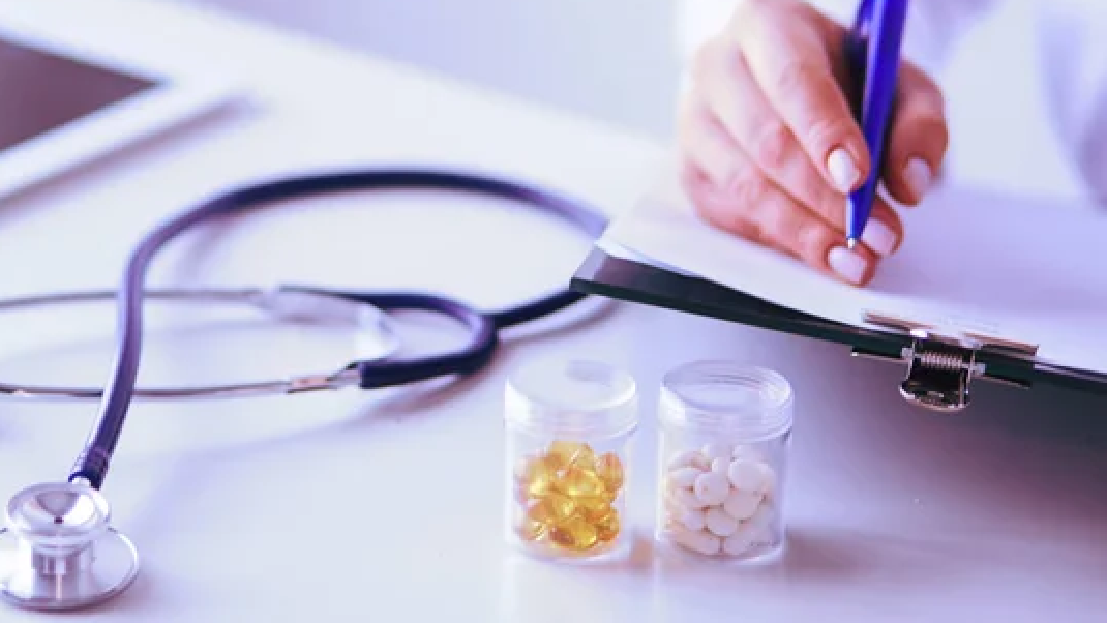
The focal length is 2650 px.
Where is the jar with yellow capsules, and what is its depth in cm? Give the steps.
Position in the image: (570, 458)
Edges: (565, 557), (572, 361)
Size in the image = sqrt((572 - 565)^2 + (557 - 361)^2) = 196 px
Physical size ≈ 6.0 cm
Depth = focal length * physical size / size in the image = 2650 * 6.0 / 196 = 81.1 cm
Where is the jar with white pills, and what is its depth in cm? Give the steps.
Position in the image: (723, 460)
Edges: (721, 557), (725, 363)
Size in the image = sqrt((725 - 721)^2 + (557 - 363)^2) = 194 px
Physical size ≈ 5.9 cm
Depth = focal length * physical size / size in the image = 2650 * 5.9 / 194 = 80.6 cm
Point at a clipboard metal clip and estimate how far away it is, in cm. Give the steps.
Position in the image: (942, 363)
Edges: (863, 319), (1031, 354)
Size in the image = sqrt((1031 - 863)^2 + (354 - 319)^2) = 172 px
Physical size ≈ 5.4 cm
Depth = focal length * physical size / size in the image = 2650 * 5.4 / 172 = 83.2 cm
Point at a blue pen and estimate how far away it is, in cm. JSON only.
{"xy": [876, 73], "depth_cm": 94.8}
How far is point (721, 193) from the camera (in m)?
0.951
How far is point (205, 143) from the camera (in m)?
1.107
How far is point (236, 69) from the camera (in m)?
1.193
